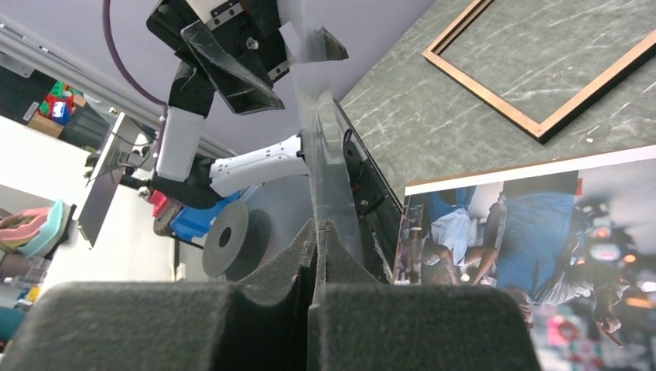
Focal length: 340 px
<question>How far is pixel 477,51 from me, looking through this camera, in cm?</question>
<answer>61.7</answer>
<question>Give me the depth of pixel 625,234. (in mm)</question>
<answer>356</answer>
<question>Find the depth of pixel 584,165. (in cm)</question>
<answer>41.1</answer>
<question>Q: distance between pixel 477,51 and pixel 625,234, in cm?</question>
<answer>40.0</answer>
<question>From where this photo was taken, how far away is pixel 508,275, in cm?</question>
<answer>41.7</answer>
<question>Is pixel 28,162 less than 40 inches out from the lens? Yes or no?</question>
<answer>No.</answer>
